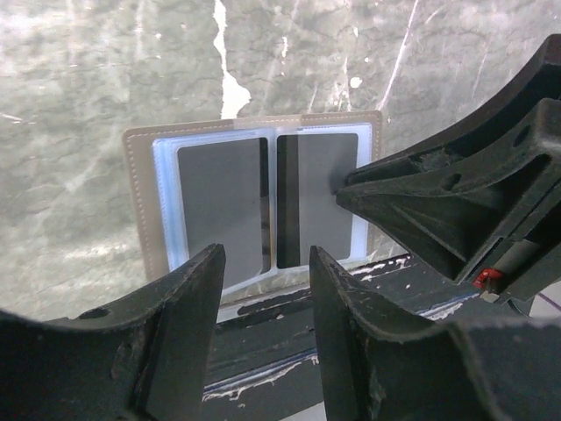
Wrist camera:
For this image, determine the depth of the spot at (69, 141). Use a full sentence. The camera is separated from the spot at (69, 141) by 167 mm.
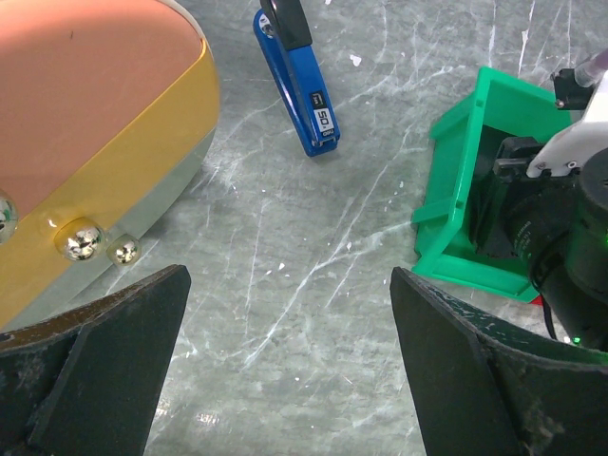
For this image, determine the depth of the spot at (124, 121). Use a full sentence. The camera is separated from the spot at (124, 121) by 160 mm.
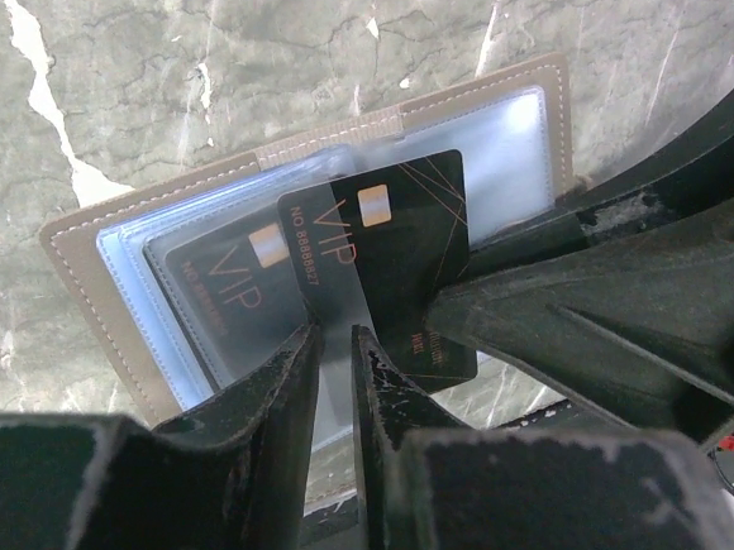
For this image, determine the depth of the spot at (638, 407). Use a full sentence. The camera is separated from the spot at (638, 407) by 139 mm.
